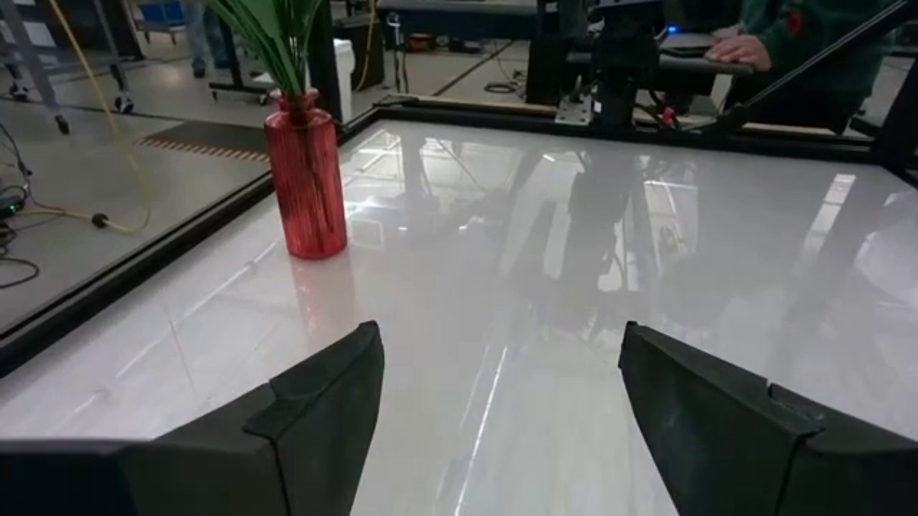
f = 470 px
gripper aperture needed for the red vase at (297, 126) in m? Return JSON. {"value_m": 0.052}
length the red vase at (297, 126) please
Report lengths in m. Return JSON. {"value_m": 0.131}
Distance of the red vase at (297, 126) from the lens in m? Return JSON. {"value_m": 0.341}
